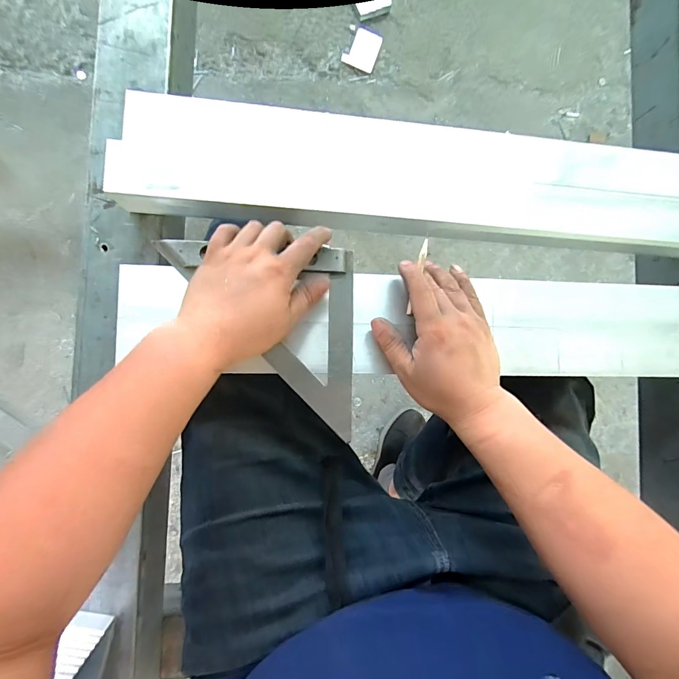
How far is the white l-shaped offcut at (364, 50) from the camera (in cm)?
86.3
